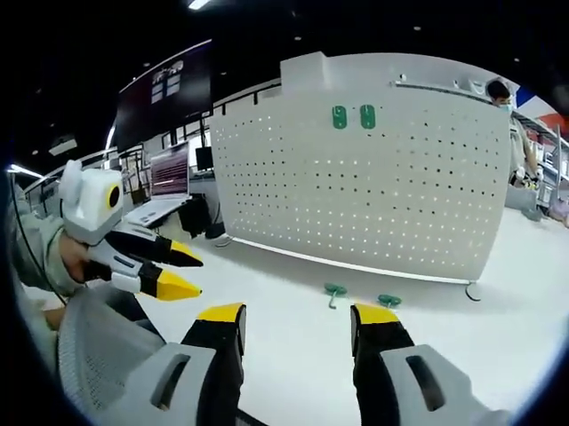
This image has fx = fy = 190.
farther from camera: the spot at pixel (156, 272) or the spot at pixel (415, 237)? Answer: the spot at pixel (415, 237)
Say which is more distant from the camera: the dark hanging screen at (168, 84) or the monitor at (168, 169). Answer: the monitor
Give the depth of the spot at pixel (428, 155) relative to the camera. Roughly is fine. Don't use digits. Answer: ten inches
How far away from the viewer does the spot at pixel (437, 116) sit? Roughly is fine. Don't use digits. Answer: eight inches
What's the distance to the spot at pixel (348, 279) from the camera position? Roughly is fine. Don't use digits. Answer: fourteen inches
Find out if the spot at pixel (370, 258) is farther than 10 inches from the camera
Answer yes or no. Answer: yes
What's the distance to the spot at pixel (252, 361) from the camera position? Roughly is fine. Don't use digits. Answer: eight inches
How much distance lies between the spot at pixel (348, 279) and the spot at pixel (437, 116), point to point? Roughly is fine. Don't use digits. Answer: fourteen inches
